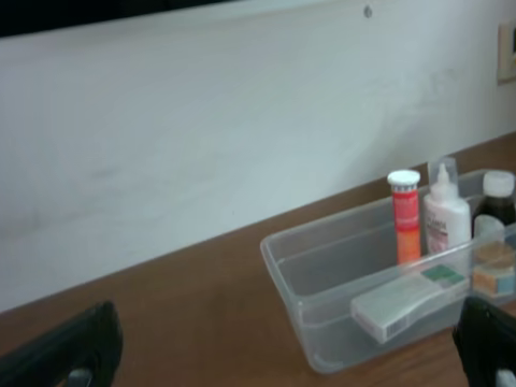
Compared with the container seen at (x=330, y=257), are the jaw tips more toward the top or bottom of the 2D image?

bottom

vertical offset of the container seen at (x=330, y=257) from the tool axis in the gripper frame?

19.0 cm down

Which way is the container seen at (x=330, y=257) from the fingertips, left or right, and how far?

4.7 cm right

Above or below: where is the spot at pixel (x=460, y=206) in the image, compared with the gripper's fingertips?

above

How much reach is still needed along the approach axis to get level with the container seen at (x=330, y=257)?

28.5 cm

